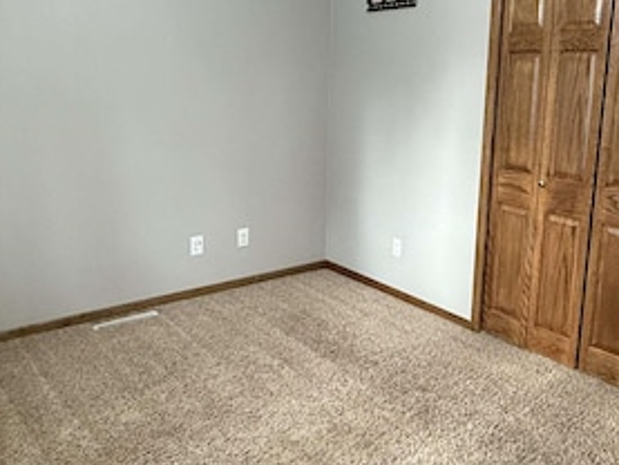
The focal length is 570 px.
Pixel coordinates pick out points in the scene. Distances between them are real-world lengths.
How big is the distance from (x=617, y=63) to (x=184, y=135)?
2.48 m

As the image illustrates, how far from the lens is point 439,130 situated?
327 centimetres

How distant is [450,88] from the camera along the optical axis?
10.3ft

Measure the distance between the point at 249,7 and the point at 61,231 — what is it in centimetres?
167

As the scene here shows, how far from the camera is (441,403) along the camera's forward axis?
2.52m

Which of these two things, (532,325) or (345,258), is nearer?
(532,325)

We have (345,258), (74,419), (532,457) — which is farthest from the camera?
(345,258)

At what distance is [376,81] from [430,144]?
612 mm

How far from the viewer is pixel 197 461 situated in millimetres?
2282

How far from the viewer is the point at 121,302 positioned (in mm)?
3663

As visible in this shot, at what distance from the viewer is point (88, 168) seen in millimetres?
3374

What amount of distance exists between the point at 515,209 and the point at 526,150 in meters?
0.33

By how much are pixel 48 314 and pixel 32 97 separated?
1.14m

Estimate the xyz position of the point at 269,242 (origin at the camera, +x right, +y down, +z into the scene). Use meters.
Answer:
(-0.22, 0.05, 4.13)

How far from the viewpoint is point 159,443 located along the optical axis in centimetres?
241

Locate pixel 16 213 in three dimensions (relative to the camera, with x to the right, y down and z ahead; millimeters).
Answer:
(-1390, -122, 3228)

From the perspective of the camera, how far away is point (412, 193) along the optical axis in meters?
3.54

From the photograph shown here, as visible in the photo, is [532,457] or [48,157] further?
[48,157]

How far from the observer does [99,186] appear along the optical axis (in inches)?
135

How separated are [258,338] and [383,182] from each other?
1263 millimetres

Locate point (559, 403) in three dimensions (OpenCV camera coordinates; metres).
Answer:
(1.13, 0.76, 2.45)

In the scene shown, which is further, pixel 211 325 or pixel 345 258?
pixel 345 258

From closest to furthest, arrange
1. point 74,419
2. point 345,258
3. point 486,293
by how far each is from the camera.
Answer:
point 74,419 < point 486,293 < point 345,258
